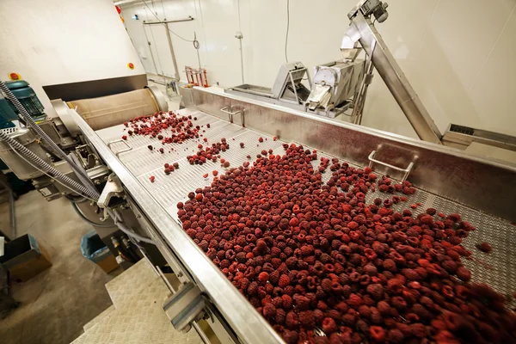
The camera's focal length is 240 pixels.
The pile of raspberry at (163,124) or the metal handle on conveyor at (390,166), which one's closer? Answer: metal handle on conveyor
